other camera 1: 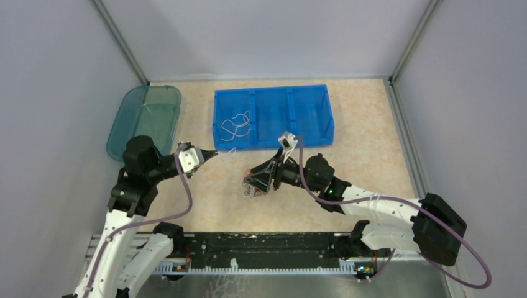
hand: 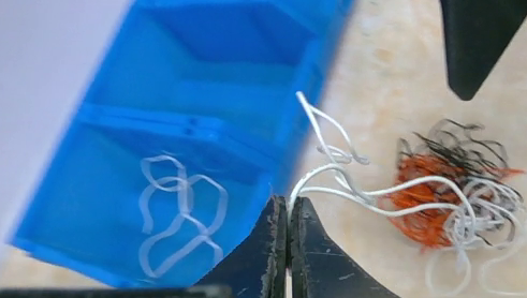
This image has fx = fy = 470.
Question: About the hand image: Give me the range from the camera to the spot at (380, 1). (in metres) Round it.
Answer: ~0.53 metres

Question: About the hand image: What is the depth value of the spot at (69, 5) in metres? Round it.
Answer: ~0.70 metres

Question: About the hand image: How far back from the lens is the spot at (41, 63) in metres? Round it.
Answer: ~0.68 metres

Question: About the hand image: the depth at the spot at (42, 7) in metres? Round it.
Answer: ~0.66 metres

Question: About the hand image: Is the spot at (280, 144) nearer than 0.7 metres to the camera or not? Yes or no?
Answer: yes

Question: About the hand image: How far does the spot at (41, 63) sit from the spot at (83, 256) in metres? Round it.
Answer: ~0.33 metres

